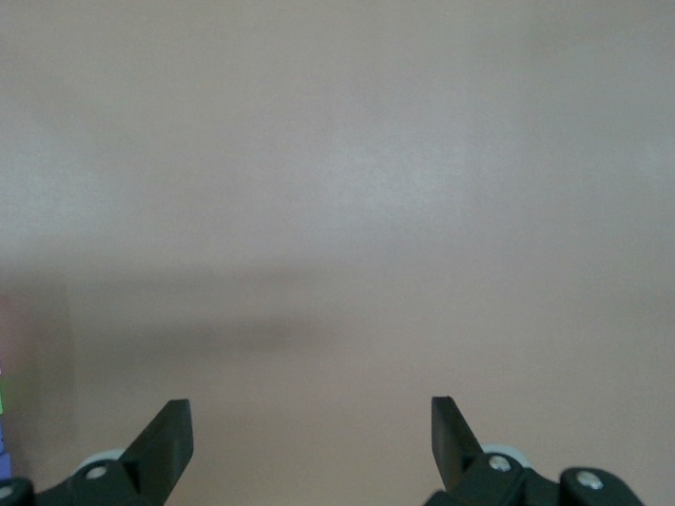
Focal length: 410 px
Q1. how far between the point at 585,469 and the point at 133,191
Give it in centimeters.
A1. 62.6 cm

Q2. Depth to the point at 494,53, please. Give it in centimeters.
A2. 58.5 cm

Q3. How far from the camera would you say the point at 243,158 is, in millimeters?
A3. 591 mm

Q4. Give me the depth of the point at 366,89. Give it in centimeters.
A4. 58.7 cm

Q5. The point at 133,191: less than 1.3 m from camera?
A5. yes

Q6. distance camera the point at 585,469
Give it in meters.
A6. 0.102 m

